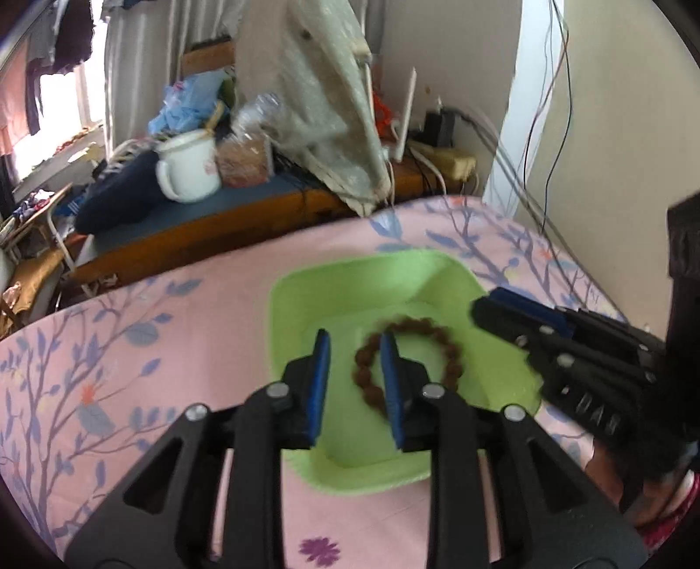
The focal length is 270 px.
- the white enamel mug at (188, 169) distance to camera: 28.6 cm
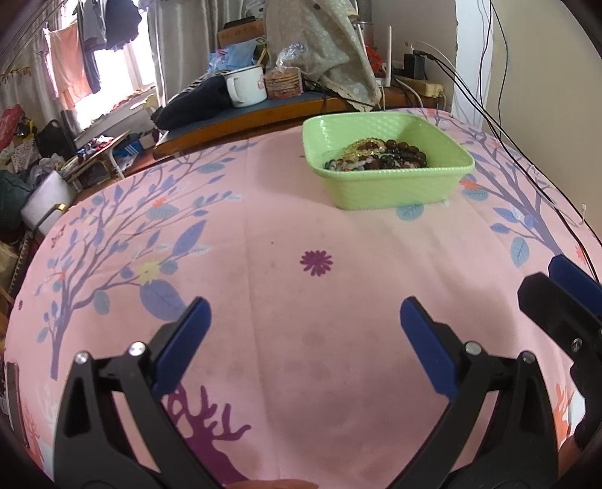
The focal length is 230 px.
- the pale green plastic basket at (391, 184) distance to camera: 18.9 cm
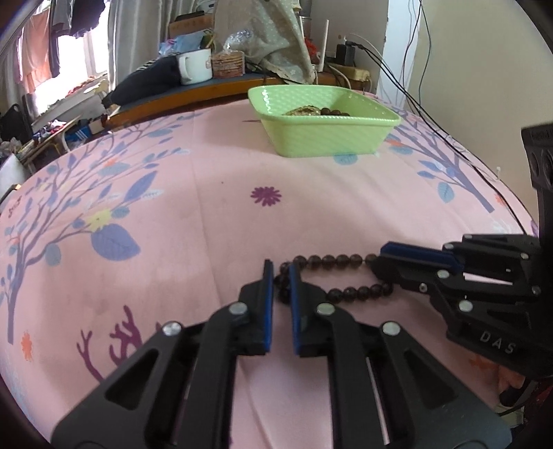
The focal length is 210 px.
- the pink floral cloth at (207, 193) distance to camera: 18.3 cm
